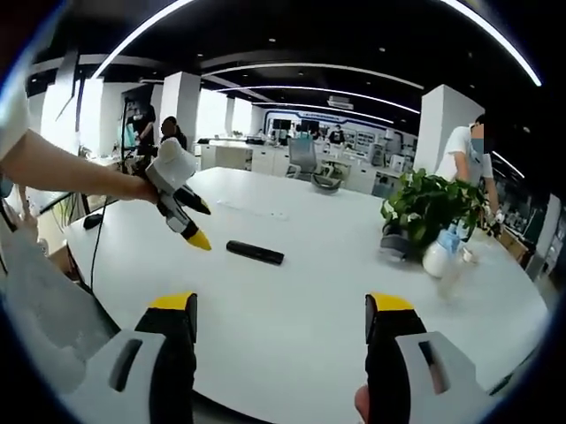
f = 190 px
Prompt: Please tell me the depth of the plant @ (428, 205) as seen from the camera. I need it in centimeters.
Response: 43.7

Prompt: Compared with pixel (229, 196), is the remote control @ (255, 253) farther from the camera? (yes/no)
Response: No

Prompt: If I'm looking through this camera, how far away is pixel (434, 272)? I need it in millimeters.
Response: 386

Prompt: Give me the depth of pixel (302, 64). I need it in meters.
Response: 3.009

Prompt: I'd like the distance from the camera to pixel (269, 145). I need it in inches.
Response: 140.7

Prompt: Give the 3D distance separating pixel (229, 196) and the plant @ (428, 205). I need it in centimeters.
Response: 81.1

